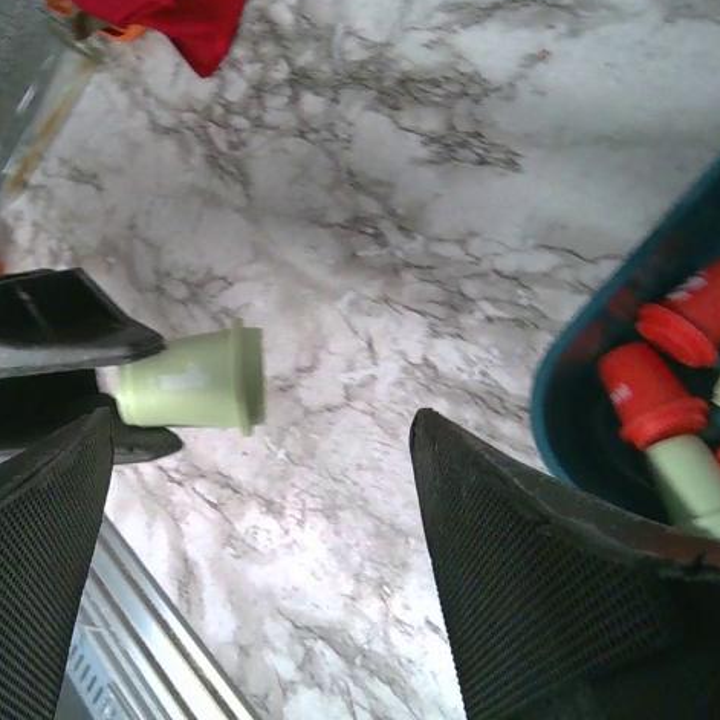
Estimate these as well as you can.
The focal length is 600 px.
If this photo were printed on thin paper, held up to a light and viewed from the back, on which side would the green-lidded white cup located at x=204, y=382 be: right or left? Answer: right
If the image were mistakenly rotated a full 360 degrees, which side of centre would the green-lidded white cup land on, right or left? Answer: left
